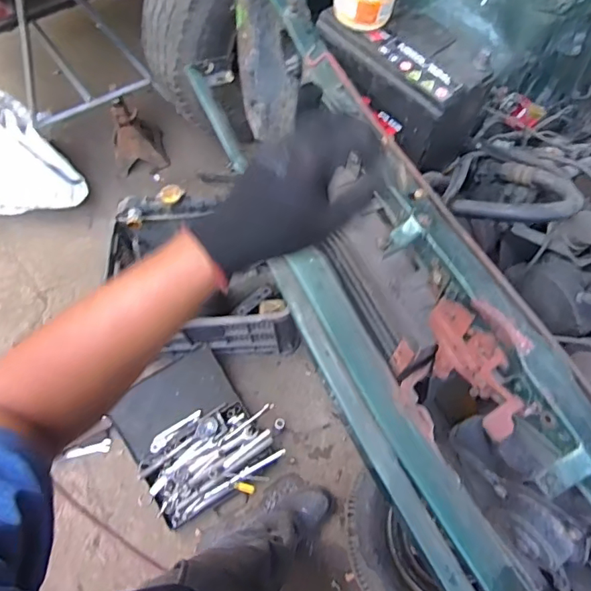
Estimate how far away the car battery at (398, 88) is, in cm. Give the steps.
Endpoints: (326, 9), (445, 167)
Real span ~ 29.5 cm
Span in pixels = sqrt((445 - 326)**2 + (167 - 9)**2) = 198 px
Focal length ~ 510 px
Depth = focal length * real span / span in pixels = 510 * 29.5 / 198 = 76.0 cm
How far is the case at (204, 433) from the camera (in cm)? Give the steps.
Endpoints: (145, 482), (270, 404)
Real span ~ 41.7 cm
Span in pixels = sqrt((270 - 145)**2 + (482 - 404)**2) = 147 px
Depth = focal length * real span / span in pixels = 510 * 41.7 / 147 = 144.7 cm
